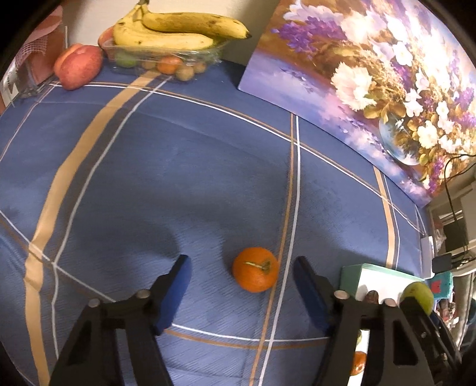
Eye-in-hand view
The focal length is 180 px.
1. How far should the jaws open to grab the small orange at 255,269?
3.7 centimetres.
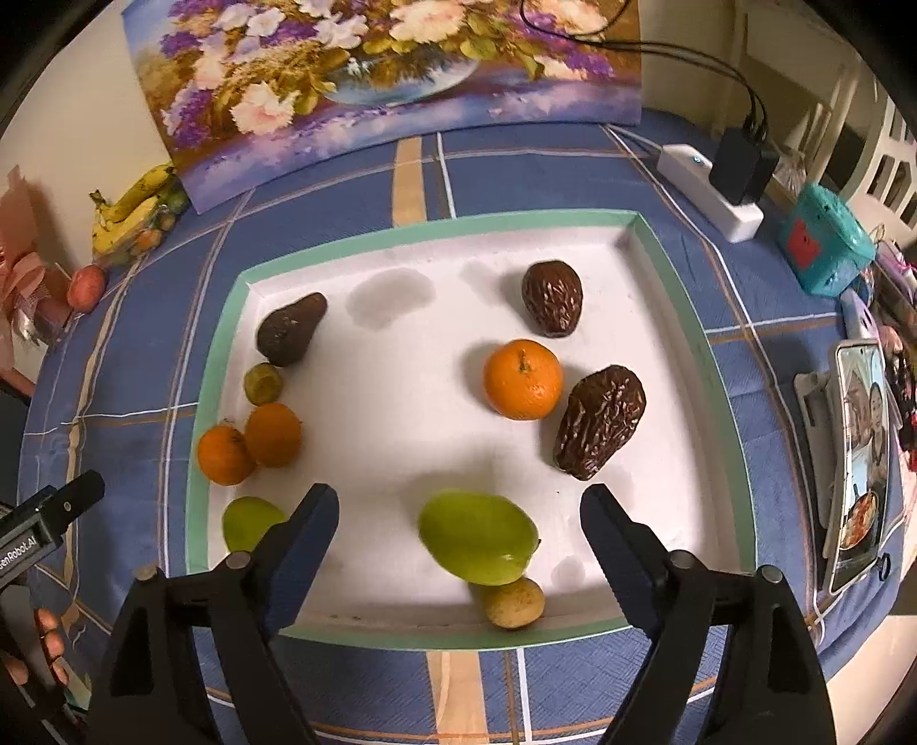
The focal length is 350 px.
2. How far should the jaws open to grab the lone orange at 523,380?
3.8 centimetres.
